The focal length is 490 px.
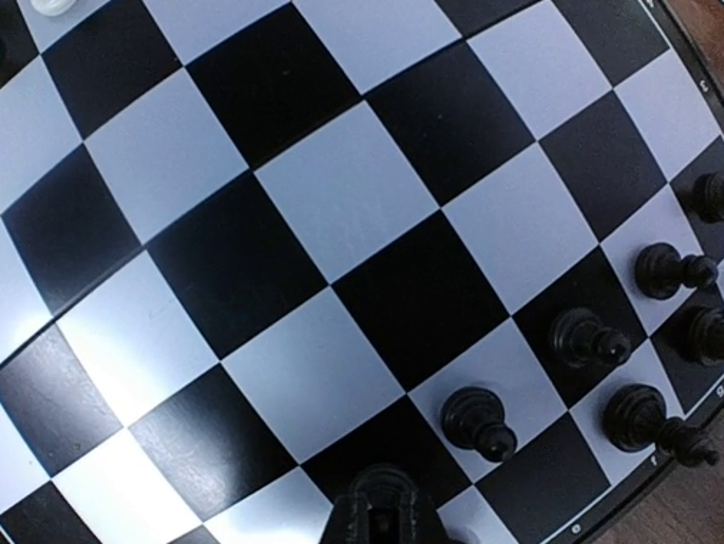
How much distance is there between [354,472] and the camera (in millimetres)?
113

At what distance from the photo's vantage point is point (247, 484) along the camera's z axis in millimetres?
111

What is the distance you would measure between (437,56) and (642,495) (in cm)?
14.0

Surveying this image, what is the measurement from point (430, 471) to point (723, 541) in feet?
0.51

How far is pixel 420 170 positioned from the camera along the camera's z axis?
0.370ft

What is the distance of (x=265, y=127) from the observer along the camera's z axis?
109 mm

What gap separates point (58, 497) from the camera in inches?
4.20

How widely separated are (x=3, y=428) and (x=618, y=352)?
0.516 ft

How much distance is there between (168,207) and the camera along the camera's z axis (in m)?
0.11

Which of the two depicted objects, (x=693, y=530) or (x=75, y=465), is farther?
(x=693, y=530)

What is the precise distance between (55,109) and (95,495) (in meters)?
0.10

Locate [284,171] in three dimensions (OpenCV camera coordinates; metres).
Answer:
(-0.018, -0.023, 0.110)

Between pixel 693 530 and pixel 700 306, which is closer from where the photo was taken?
pixel 700 306

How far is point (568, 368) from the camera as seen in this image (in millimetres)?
117

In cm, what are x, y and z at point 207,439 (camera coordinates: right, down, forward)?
(-3.8, 4.1, 11.0)

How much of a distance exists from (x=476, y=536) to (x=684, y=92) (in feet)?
0.47

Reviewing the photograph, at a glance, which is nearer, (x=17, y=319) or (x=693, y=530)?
(x=17, y=319)

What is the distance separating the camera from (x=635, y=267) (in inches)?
4.65

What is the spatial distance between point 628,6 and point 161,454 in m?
0.18

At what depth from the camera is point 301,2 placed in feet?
0.36

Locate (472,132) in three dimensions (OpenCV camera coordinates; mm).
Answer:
(27, -34, 114)
